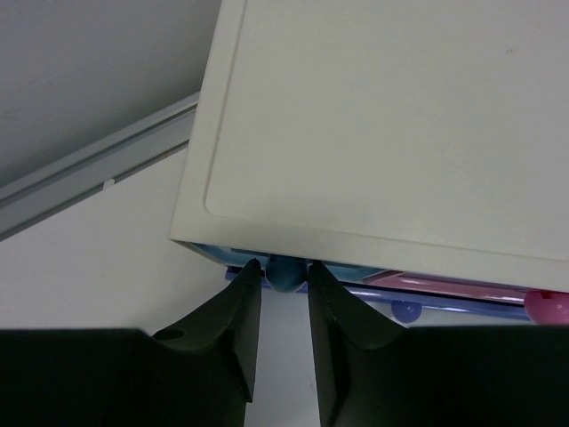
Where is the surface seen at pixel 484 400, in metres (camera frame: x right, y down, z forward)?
(0.017, 0.016, 0.030)

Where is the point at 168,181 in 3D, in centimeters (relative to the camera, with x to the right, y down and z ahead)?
(-10.1, -3.0, 28.9)

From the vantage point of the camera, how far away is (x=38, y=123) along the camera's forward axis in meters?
0.286

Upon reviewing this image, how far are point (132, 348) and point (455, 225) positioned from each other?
106 millimetres

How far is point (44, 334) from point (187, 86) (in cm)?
33.4

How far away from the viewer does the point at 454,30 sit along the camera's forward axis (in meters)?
0.133

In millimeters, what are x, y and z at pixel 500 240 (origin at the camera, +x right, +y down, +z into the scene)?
(68, 7, 113)

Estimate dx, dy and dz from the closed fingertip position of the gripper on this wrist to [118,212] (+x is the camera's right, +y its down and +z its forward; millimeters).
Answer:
(-137, -26, 133)

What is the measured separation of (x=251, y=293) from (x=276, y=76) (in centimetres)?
7.7

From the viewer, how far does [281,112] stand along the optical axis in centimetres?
12.2

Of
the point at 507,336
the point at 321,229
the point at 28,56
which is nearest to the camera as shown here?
the point at 507,336

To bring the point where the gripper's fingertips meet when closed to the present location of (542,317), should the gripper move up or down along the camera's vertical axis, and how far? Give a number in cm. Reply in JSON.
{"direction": "down", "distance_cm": 2.1}

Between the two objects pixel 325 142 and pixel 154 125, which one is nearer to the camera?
pixel 325 142

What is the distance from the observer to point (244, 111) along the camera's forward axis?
0.122 m

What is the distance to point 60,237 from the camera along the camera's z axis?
0.278 m

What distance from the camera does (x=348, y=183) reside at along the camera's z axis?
0.379 feet

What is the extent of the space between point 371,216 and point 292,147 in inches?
1.38

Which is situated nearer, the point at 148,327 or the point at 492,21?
the point at 492,21

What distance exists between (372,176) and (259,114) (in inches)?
1.75

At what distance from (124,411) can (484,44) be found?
0.519 ft

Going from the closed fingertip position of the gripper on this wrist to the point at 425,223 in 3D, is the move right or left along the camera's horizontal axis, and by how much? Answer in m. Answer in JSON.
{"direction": "right", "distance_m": 0.047}

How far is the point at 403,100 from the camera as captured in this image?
0.125 metres

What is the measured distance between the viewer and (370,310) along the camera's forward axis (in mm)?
92

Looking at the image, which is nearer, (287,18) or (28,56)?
(287,18)

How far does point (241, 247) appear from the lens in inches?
4.38

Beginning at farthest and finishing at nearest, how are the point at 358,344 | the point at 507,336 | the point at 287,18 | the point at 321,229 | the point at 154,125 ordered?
the point at 154,125 > the point at 287,18 > the point at 321,229 > the point at 358,344 > the point at 507,336

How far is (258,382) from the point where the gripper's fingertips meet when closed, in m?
0.142
